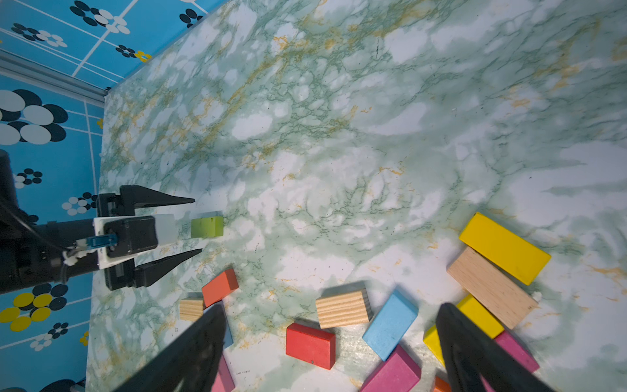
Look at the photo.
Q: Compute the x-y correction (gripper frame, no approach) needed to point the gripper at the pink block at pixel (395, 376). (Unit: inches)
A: 2.5 in right, 5.8 in down
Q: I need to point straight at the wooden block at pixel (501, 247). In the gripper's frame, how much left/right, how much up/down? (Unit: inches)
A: 5.7 in right, 1.3 in down
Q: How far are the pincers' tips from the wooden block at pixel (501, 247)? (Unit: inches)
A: Approximately 6.7 in
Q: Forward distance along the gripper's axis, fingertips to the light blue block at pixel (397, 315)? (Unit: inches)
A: Approximately 3.0 in
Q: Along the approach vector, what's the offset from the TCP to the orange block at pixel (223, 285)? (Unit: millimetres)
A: Approximately 157 mm
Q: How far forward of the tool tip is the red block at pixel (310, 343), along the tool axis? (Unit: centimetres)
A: Approximately 8.5 cm
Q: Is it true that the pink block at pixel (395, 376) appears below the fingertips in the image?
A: Yes
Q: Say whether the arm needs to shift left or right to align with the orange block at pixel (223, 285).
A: Left
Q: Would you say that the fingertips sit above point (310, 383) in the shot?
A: Yes
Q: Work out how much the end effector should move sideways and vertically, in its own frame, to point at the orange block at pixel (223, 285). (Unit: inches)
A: 5.7 in left, 6.3 in down
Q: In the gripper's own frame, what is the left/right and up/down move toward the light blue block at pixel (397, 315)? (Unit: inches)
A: 2.7 in right, 4.1 in down
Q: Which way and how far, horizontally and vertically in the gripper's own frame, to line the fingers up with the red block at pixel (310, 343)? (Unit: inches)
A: 0.7 in left, 6.4 in down
